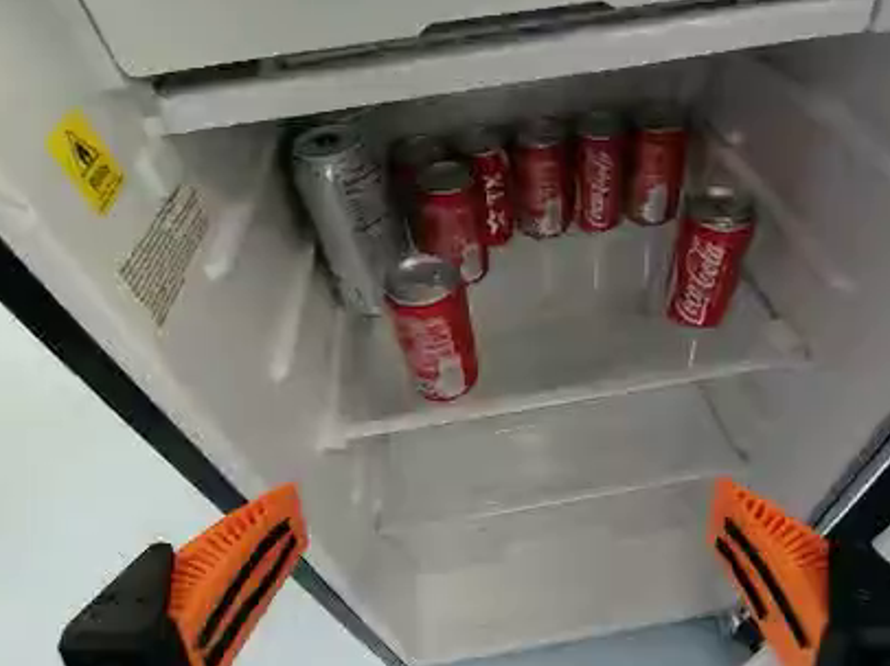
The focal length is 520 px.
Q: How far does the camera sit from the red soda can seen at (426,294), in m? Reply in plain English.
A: The distance between the lens and the red soda can seen at (426,294) is 0.361 m.
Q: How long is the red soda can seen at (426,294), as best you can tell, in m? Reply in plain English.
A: The estimated length of the red soda can seen at (426,294) is 0.114 m.
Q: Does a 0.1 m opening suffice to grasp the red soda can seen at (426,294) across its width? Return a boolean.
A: true
